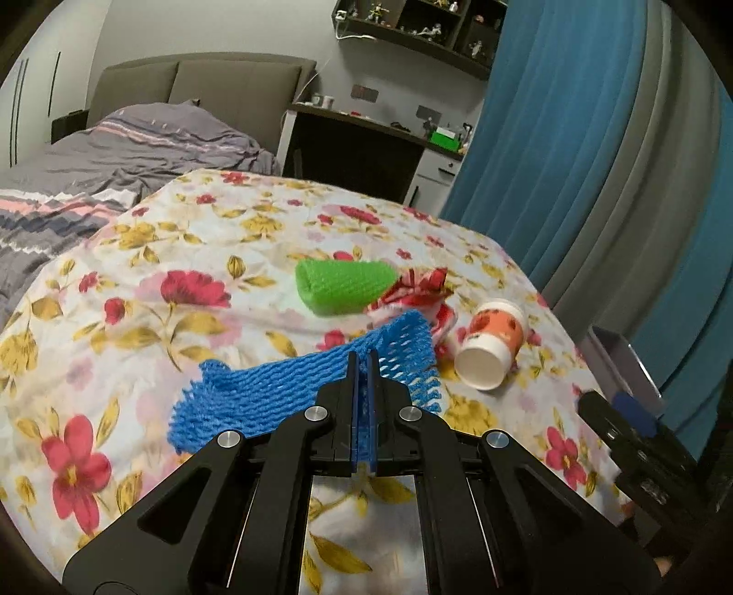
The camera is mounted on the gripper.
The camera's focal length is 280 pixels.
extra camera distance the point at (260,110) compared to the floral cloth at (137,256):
41.2 inches
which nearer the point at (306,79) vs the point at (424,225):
The point at (424,225)
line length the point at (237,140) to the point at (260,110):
11.4 inches
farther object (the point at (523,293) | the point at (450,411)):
The point at (523,293)
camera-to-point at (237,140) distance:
47.2 inches
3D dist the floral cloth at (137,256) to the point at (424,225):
21.6 inches
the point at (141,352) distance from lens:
6.7 inches
